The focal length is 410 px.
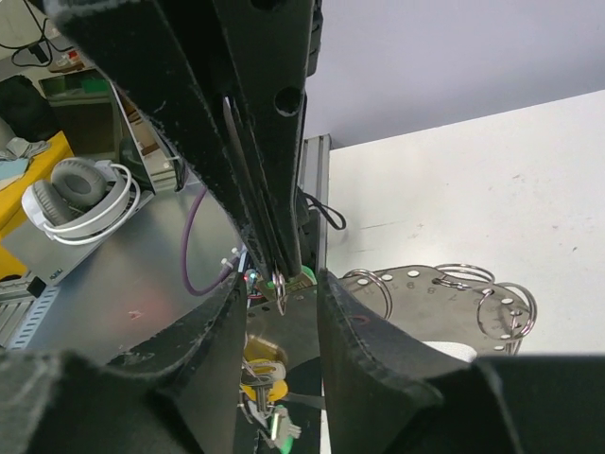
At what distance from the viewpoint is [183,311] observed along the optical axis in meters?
0.547

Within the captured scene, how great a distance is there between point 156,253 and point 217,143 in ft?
1.924

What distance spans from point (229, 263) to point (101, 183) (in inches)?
14.71

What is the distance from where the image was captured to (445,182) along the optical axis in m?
0.577

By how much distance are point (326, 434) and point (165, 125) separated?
0.354 m

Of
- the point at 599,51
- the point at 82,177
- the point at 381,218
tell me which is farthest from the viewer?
the point at 82,177

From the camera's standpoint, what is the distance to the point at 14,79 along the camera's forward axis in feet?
7.969

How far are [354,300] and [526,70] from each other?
718mm

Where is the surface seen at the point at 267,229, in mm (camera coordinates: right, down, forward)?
(-12, 1, 144)

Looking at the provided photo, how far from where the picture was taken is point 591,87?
685mm

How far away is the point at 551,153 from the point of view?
0.558 meters

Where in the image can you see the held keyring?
[278, 290]

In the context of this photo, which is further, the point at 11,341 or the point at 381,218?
the point at 11,341

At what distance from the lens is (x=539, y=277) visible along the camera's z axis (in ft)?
1.415

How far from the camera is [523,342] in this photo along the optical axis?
1.269 feet

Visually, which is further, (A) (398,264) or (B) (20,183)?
(B) (20,183)

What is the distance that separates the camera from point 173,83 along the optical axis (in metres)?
0.098

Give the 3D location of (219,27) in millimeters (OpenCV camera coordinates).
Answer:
(-19, -46, 94)
